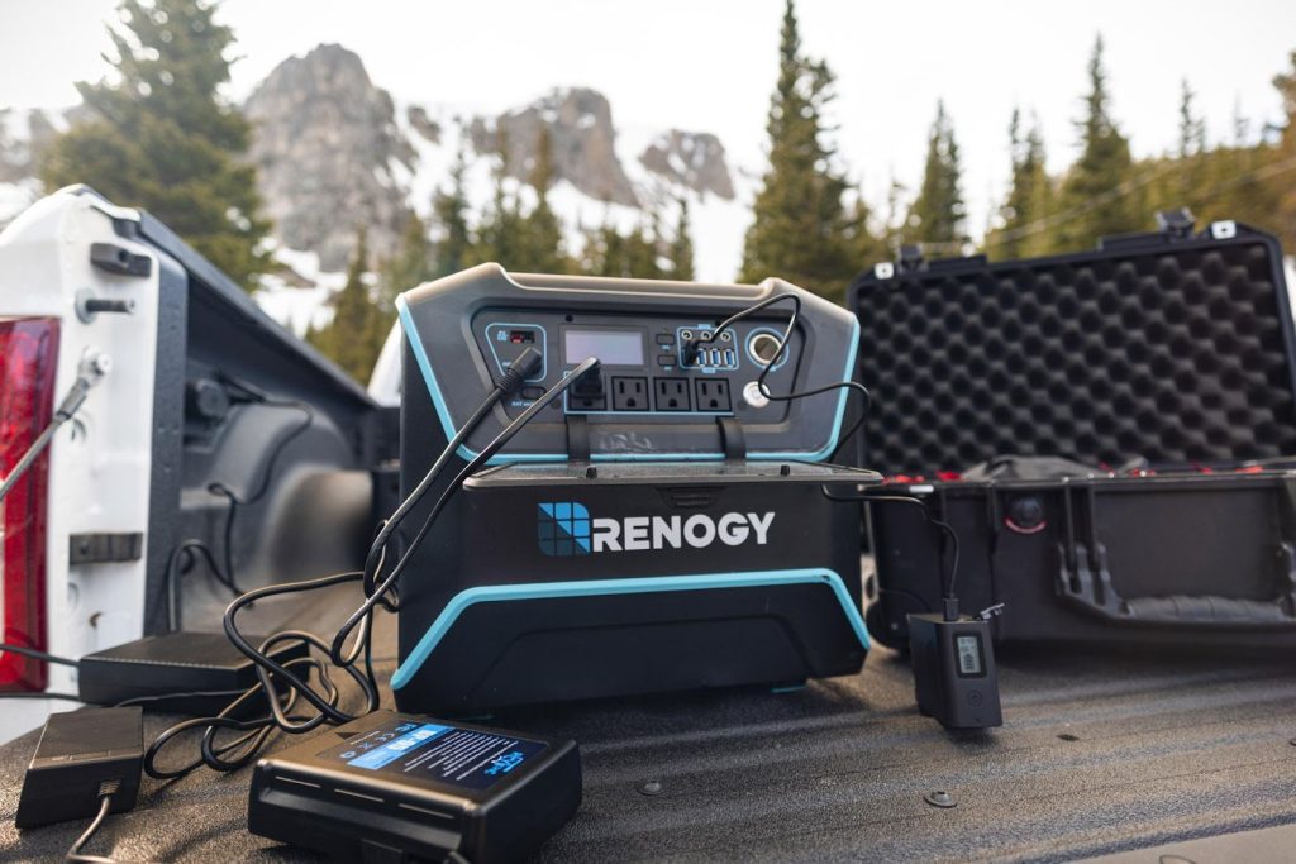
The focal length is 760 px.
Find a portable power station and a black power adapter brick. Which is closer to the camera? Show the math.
Portable power station: pixel (625, 493), depth ≈ 62.0 cm
Black power adapter brick: pixel (175, 672), depth ≈ 69.2 cm
Depths: 62.0 < 69.2
Answer: portable power station
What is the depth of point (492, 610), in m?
0.609
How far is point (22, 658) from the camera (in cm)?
69.6
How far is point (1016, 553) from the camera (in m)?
0.872
